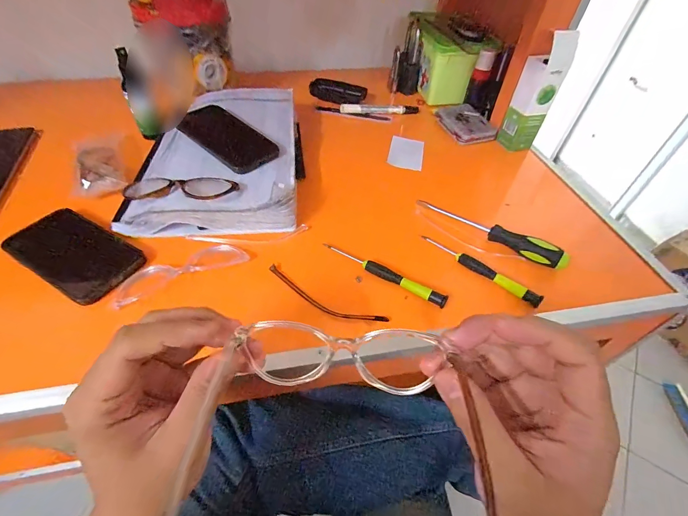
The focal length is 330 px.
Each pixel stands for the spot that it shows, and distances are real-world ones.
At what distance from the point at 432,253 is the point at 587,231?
432 millimetres

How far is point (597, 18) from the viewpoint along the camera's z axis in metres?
1.42

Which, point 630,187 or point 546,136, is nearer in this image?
point 630,187

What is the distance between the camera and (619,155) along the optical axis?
1481 mm

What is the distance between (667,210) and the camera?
1418 millimetres

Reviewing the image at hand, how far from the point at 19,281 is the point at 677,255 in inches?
66.06

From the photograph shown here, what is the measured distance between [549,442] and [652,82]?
176.1 centimetres

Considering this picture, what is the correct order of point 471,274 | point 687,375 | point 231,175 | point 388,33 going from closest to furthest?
point 471,274
point 231,175
point 388,33
point 687,375

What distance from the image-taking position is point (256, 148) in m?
0.44

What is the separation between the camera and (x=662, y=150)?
4.271 ft

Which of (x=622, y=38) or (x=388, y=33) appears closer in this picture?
(x=388, y=33)

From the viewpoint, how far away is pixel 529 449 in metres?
0.19

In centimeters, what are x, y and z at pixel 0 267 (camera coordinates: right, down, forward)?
(-48.8, 1.4, 47.0)

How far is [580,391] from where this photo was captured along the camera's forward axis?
167 mm

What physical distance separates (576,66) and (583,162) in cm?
44.8

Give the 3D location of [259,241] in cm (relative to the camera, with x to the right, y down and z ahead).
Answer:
(-9.9, -1.9, 39.0)

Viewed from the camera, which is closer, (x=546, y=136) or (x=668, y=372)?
(x=668, y=372)

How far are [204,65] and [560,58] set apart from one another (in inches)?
20.87

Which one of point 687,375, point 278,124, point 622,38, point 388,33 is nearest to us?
point 278,124

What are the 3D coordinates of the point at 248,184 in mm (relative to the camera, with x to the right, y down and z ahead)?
(-119, -91, 411)

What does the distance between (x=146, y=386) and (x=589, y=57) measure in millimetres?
2083

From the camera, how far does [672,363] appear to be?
1271mm

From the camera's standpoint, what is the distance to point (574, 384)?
6.70 inches
